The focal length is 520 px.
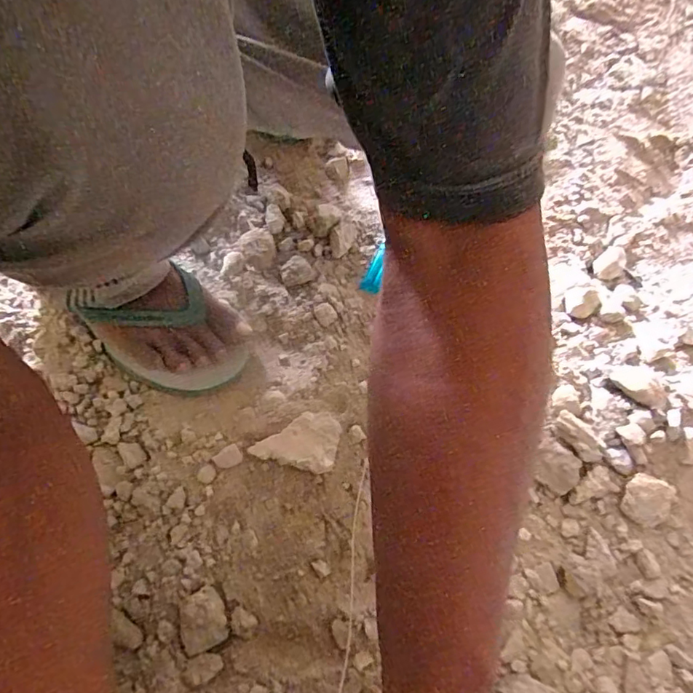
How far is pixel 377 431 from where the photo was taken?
0.25 meters

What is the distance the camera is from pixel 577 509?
1.525ft

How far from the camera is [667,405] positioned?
0.48m

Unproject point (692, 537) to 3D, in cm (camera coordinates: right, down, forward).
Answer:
(30.1, 16.6, 45.5)

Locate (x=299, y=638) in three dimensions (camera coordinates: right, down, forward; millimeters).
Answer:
(-39, 240, 430)

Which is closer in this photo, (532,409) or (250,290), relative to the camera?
(532,409)

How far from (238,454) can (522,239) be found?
33.9 cm

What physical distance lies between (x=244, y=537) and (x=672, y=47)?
0.91m

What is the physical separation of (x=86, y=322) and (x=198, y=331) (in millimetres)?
114

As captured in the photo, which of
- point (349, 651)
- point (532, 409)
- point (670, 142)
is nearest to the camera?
point (532, 409)

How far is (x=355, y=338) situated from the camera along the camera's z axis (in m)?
0.55

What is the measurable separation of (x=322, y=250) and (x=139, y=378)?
244mm

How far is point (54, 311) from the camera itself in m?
0.53

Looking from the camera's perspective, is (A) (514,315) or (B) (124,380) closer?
(A) (514,315)

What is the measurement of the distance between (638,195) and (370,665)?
615mm

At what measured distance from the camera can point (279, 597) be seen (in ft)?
1.45

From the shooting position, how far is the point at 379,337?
0.835 ft

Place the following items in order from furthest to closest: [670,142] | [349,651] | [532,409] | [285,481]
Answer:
[670,142] > [285,481] > [349,651] > [532,409]

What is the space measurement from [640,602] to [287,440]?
1.076 feet

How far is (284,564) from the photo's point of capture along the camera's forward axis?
451mm

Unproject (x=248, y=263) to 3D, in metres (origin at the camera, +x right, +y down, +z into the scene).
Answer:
(-0.110, -0.093, 0.587)

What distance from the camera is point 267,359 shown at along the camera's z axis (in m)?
0.55
